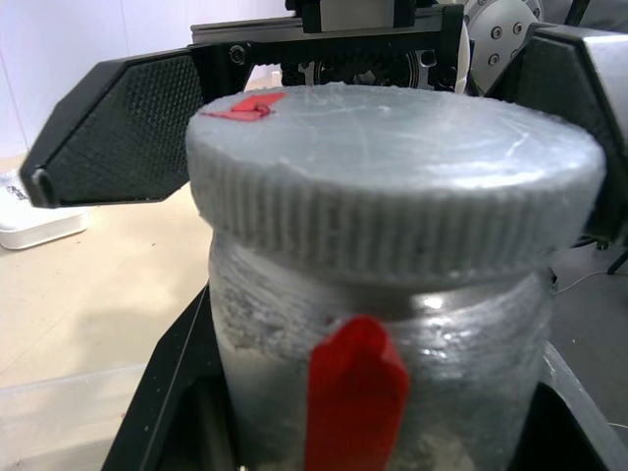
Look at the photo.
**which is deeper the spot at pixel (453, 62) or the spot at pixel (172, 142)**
the spot at pixel (453, 62)

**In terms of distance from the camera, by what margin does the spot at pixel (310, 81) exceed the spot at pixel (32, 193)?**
53 mm

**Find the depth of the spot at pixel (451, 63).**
109 mm

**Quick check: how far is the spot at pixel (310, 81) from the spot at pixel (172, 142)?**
50 mm

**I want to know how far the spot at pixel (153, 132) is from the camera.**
76 mm

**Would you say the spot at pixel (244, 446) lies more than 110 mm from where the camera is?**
no

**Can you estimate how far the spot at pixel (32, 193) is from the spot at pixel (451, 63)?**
106 mm

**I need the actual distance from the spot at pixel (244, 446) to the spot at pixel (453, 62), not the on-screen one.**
108 mm

